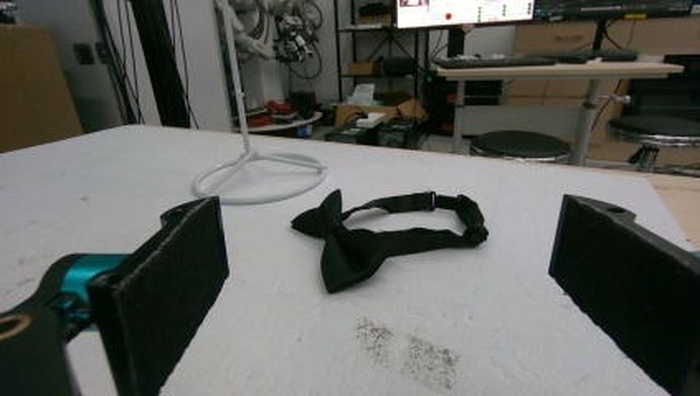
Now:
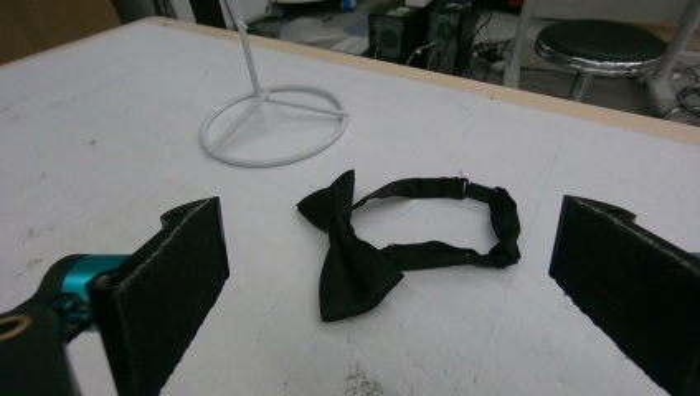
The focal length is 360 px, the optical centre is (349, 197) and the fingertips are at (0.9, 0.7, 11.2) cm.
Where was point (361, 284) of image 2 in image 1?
[359, 257]
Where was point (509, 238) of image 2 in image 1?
[476, 222]
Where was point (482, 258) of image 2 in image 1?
[458, 238]
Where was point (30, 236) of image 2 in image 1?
[20, 264]
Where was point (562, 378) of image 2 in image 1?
[541, 307]
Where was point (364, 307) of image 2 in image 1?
[364, 274]
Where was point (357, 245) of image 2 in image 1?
[351, 233]
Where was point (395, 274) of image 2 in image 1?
[388, 244]
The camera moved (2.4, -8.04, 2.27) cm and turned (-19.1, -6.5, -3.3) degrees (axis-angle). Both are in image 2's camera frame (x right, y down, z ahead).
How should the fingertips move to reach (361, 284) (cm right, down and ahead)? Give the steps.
Match in image 1: (359, 257)
Lens distortion: small
With the camera's turn undone = (359, 257) rotated by (19.1, 6.5, 3.3) degrees = (401, 137)
Shift in y = 137 - 284 = -147 px
Pixels from centre = 137 - 197 = -60 px
Depth = (focal length · move down - pixels from centre · move ahead) / shift = (360 · (-8.04) - (-60) · 2.27) / (-147) = (-2894.4 - (-136.2)) / (-147) = -2758.2 / (-147) = 18.8 cm
Right of the camera = (x - centre x) · depth / focal length = (361 - 349) · 18.8 / 360 = 0.6 cm
Down from the camera = (y - centre y) · depth / focal length = (284 - 197) · 18.8 / 360 = 4.5 cm
From the fingertips = (right, down, depth) - fingertips = (0.6, 4.5, 18.8) - (0.9, 0.7, 11.2) = (-0.3, 3.8, 7.6) cm
Between the fingers? no
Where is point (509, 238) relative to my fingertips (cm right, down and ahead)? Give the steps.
Match in image 1: (476, 222)
Lens distortion: small
With the camera's turn undone = (476, 222) rotated by (19.1, 6.5, 3.3) degrees = (531, 107)
Shift in y = 107 - 238 = -131 px
Pixels from centre = 107 - 197 = -90 px
Depth = (focal length · move down - pixels from centre · move ahead) / shift = (360 · (-8.04) - (-90) · 2.27) / (-131) = (-2894.4 - (-204.3)) / (-131) = -2690.1 / (-131) = 20.5 cm
Right of the camera = (x - centre x) · depth / focal length = (509 - 349) · 20.5 / 360 = 9.1 cm
Down from the camera = (y - centre y) · depth / focal length = (238 - 197) · 20.5 / 360 = 2.3 cm
From the fingertips = (right, down, depth) - fingertips = (9.1, 2.3, 20.5) - (0.9, 0.7, 11.2) = (8.2, 1.6, 9.3) cm
Between the fingers? no
